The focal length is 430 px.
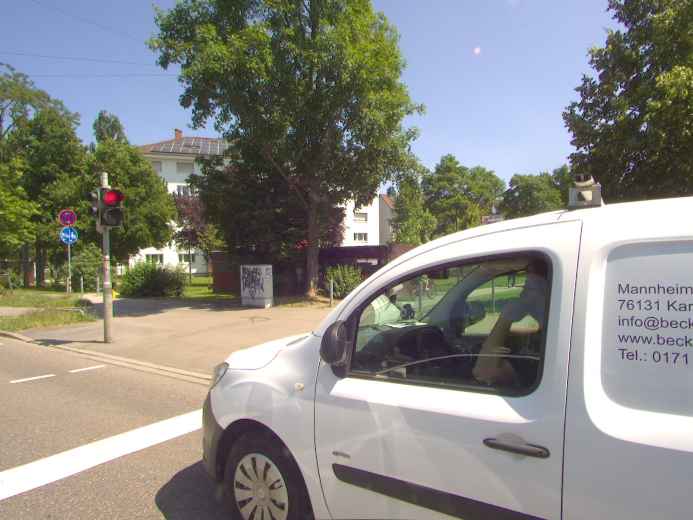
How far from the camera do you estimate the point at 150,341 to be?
8701 millimetres

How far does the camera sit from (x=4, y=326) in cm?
1058

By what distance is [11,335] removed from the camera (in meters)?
9.95

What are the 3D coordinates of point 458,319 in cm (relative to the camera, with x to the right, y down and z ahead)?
(89, 45, 333)

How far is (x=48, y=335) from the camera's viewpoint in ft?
32.1

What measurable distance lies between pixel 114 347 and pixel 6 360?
62.4 inches

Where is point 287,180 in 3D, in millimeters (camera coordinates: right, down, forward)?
(-2171, -2825, 15958)

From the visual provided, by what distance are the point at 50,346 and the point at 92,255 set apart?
66.3 ft

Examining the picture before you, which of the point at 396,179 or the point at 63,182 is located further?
the point at 63,182

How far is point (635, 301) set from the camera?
1414 mm

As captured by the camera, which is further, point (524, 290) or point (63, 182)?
point (63, 182)

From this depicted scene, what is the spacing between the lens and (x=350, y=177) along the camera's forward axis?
51.9 feet

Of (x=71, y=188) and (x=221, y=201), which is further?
(x=71, y=188)

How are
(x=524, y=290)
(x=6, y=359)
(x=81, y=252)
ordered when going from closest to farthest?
(x=524, y=290)
(x=6, y=359)
(x=81, y=252)

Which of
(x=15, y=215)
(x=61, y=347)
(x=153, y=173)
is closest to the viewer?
(x=61, y=347)

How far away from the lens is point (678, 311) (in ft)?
4.36

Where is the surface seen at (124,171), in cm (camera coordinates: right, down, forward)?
(-1488, -566, 2917)

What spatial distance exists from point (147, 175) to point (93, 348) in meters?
24.6

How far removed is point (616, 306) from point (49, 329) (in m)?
12.1

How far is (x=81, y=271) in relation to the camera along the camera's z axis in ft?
84.7

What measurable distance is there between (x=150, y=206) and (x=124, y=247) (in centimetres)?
361

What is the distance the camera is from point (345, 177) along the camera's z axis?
1592 centimetres

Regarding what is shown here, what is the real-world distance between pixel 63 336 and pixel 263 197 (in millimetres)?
8042
